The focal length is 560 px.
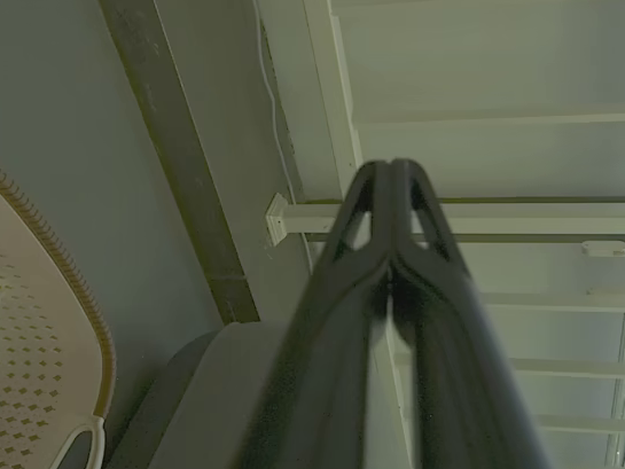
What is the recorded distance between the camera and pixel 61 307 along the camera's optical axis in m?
0.517

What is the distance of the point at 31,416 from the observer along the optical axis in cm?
53.2

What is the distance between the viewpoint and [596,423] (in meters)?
1.255

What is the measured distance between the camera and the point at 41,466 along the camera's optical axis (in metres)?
0.503

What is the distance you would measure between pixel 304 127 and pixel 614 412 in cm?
90.9

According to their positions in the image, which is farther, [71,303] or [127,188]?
[127,188]

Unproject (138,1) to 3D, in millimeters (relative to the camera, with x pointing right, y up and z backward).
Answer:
(-216, 288, -682)

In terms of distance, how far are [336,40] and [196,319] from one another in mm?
502

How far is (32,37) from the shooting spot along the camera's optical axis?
604 mm

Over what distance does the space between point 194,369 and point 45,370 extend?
246 mm

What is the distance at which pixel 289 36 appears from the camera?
39.08 inches

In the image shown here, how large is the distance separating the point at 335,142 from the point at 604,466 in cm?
103.1

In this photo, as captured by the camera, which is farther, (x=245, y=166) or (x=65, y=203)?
(x=245, y=166)

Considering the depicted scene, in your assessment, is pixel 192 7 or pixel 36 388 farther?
pixel 192 7

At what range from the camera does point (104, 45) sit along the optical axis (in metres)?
0.709

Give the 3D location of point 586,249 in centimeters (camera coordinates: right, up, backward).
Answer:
(49.9, -2.9, -99.7)

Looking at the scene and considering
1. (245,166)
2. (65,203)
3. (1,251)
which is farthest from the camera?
(245,166)

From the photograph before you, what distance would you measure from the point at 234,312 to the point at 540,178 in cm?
59.4

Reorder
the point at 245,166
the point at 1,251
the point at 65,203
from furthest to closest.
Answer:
the point at 245,166, the point at 65,203, the point at 1,251

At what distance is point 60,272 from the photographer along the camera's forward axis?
1.612 feet

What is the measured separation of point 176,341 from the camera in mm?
910

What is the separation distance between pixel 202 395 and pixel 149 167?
1.037 feet

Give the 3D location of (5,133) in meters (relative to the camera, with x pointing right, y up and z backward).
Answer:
(-0.308, 0.103, -0.584)
